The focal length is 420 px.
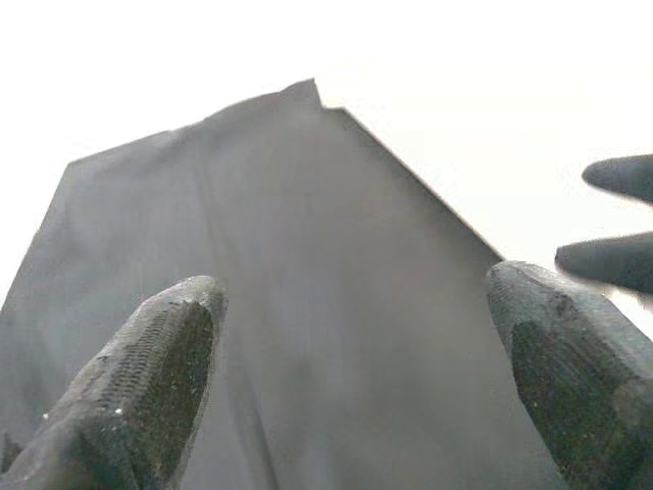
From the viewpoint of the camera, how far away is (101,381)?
0.198 feet

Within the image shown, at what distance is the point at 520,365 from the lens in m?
0.081

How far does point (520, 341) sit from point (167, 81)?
0.627 meters

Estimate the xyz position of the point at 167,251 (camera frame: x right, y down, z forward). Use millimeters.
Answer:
(-135, 7, 341)

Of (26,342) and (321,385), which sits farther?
(26,342)

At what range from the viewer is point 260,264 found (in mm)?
308

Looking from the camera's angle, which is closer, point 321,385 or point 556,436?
point 556,436

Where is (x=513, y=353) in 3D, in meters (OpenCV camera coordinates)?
(0.037, 0.022, 0.083)

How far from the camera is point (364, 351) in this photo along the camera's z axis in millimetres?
235

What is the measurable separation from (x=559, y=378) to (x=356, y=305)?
0.629ft

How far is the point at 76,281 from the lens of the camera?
0.341 meters

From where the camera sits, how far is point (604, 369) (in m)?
0.062

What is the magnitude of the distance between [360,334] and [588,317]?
18.6 centimetres

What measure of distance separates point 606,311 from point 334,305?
207 millimetres

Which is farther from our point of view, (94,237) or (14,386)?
(94,237)

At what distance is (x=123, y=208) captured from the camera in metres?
0.403

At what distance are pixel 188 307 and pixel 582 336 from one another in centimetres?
6.9

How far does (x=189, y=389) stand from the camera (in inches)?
2.93

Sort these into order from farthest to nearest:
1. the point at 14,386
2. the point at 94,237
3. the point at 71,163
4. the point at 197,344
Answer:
the point at 71,163
the point at 94,237
the point at 14,386
the point at 197,344

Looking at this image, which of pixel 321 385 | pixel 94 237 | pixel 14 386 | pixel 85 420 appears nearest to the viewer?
pixel 85 420

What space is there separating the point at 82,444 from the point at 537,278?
0.260 feet

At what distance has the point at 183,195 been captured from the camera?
398 millimetres

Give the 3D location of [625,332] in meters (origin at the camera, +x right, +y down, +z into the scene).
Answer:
(0.045, 0.013, 0.062)
